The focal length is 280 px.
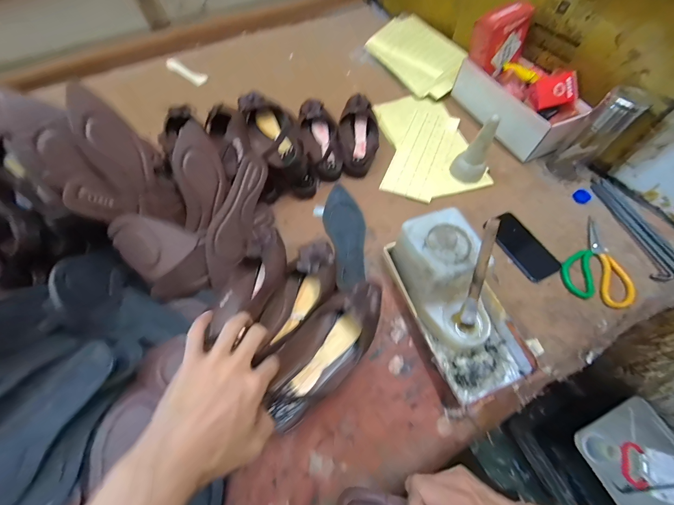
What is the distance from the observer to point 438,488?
288 millimetres

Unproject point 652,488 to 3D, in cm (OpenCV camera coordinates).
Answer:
(76.4, 57.3, 68.7)

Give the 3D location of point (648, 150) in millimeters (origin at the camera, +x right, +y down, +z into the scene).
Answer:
(618, -201, 563)

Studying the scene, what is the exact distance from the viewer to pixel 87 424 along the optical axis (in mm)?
387

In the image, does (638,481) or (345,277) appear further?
(638,481)

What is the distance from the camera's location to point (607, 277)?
525 mm

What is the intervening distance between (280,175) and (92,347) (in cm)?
42.4

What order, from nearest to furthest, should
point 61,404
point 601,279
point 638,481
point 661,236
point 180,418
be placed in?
1. point 180,418
2. point 61,404
3. point 601,279
4. point 661,236
5. point 638,481

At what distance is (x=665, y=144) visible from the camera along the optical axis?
0.537 meters

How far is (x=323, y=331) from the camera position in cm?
43.8

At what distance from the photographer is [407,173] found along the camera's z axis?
654mm

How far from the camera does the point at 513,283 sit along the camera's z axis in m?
0.526

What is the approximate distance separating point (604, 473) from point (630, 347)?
1.079ft

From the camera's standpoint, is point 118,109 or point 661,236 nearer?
point 661,236

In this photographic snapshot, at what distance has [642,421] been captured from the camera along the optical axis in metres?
0.746

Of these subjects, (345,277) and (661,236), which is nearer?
(345,277)

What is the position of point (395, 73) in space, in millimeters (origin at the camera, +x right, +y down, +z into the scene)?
(169, -519, 824)

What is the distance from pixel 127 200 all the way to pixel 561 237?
0.777 meters

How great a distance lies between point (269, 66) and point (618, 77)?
2.694 ft

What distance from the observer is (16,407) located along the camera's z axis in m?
0.371

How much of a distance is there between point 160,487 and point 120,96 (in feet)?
3.172

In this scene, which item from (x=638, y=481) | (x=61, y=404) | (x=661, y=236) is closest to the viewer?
(x=61, y=404)

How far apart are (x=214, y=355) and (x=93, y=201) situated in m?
0.289
